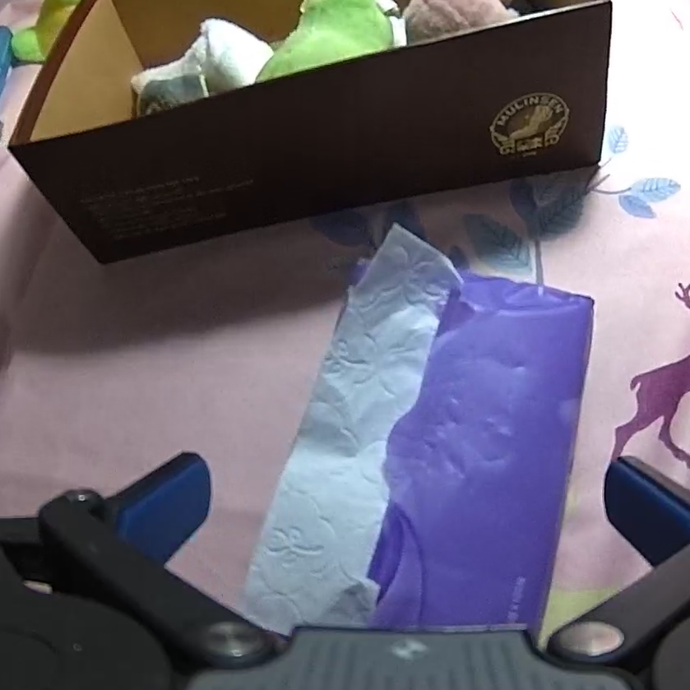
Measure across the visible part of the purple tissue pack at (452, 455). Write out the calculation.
Physical size ≈ 6.4 cm
Edge pixels: (388, 445), (568, 473)
Size in pixels = √((568 − 388)² + (473 − 445)²) = 182 px
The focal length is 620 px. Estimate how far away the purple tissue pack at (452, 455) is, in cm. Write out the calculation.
Distance from the camera = focal length × physical size / size in pixels = 620 × 6.4 / 182 = 21.8 cm
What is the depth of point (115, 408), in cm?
31.3
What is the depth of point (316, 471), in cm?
20.7
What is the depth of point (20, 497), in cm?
28.9
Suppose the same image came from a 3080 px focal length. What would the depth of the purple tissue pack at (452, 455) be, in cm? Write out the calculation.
Distance from the camera = focal length × physical size / size in pixels = 3080 × 6.4 / 182 = 108.3 cm
